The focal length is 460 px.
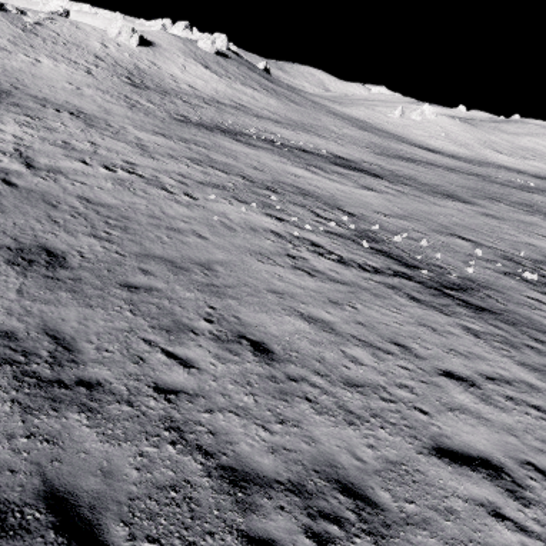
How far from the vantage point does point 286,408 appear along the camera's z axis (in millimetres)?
8365

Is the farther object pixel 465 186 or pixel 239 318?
pixel 465 186

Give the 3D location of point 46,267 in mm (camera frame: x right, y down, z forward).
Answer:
(-5597, -118, 10818)

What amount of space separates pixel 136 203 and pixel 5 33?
138 ft

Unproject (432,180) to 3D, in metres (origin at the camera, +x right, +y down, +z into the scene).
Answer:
(13.88, -7.90, 43.82)

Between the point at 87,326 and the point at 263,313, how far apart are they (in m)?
4.48

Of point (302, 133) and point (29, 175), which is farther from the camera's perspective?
point (302, 133)

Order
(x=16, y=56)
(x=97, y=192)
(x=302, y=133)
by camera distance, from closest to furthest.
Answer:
1. (x=97, y=192)
2. (x=16, y=56)
3. (x=302, y=133)

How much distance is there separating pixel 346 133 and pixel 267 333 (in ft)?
180

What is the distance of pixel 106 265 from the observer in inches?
467

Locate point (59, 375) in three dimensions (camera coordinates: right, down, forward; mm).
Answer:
(-3671, 1750, 7346)

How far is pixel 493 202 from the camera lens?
4102 centimetres

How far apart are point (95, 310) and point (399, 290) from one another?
10.2m

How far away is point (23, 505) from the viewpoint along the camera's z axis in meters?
4.93

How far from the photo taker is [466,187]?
4500 cm

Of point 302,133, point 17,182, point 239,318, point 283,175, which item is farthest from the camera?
point 302,133

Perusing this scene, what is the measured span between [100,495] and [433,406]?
23.5 feet

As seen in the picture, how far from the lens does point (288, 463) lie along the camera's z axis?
704 cm

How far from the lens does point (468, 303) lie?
646 inches

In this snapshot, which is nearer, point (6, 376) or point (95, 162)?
point (6, 376)

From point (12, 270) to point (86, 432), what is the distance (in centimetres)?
568

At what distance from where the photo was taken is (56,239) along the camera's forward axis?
12.5 meters

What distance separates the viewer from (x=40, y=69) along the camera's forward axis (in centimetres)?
4062
